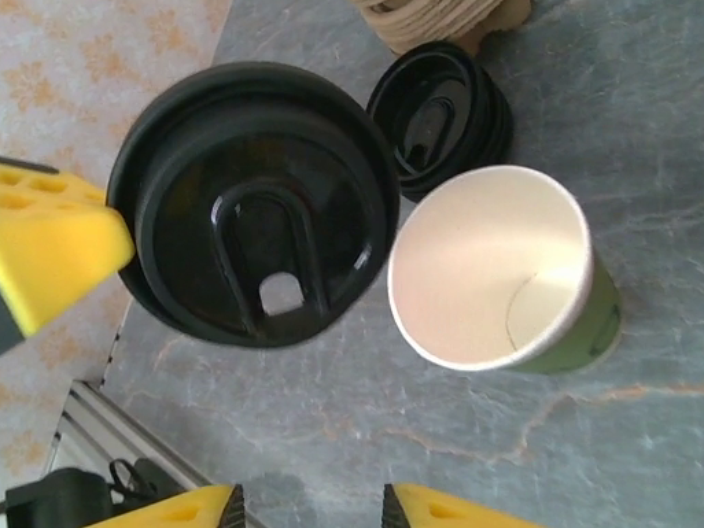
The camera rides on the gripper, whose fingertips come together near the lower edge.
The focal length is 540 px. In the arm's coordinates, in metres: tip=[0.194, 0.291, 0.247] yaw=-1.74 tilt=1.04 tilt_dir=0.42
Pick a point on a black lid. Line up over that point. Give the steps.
Black lid: at (258, 202)
Going straight down, the gripper lands at: (649, 501)
Error right in the picture ≈ -0.035 m
Error up in the picture ≈ 0.081 m
Picture right, in the arm's axes = (cos(yaw), sin(yaw)) = (cos(-1.74), sin(-1.74)) = (-0.168, -0.986)
Picture up, in the arm's axes = (-sin(yaw), cos(yaw)) = (0.986, -0.168)
Move = error right × picture right + error up × picture up = -0.035 × (-0.168, -0.986) + 0.081 × (0.986, -0.168) = (0.086, 0.021) m
Goal = tip + move = (0.194, 0.291) + (0.086, 0.021) = (0.280, 0.312) m
Length of the move = √(0.086² + 0.021²) = 0.089 m
Lined up before moving (within 0.02 m)? 0.089 ≥ 0.02, so no
